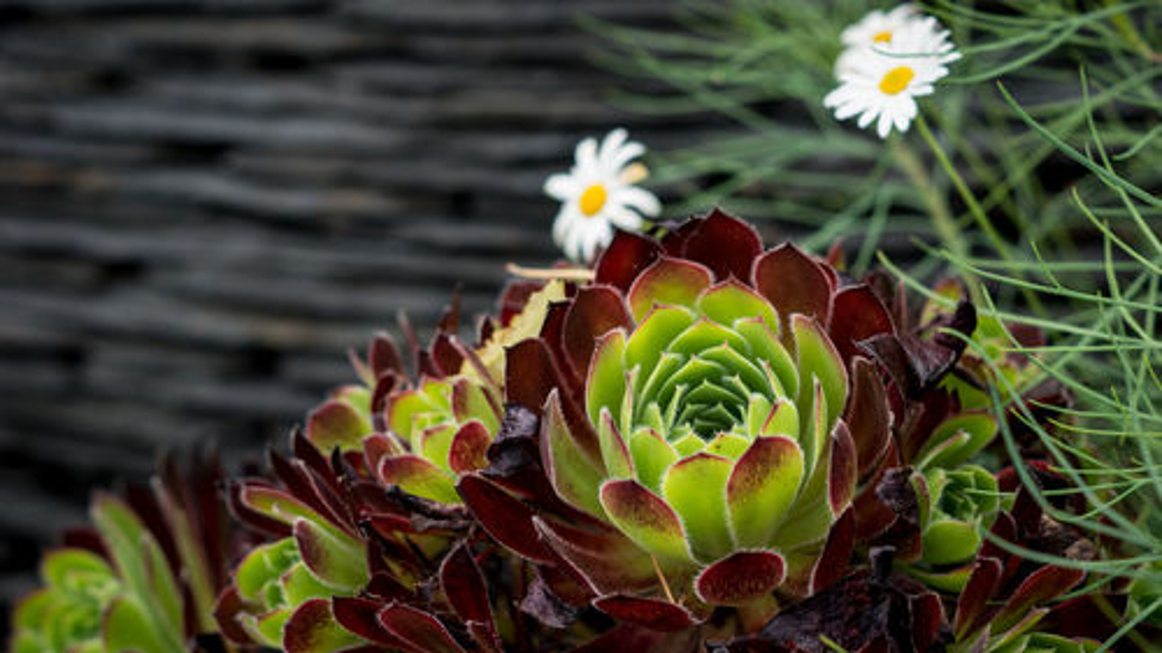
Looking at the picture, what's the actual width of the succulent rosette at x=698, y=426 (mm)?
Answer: 118 mm
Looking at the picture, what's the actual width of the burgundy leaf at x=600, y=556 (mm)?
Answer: 18 mm
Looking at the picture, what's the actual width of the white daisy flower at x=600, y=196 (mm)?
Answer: 42 mm
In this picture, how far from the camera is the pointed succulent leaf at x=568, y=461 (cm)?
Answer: 51.5 cm
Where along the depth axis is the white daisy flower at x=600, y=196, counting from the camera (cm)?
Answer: 67.8 cm
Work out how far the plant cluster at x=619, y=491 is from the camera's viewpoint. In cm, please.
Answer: 48.2 cm
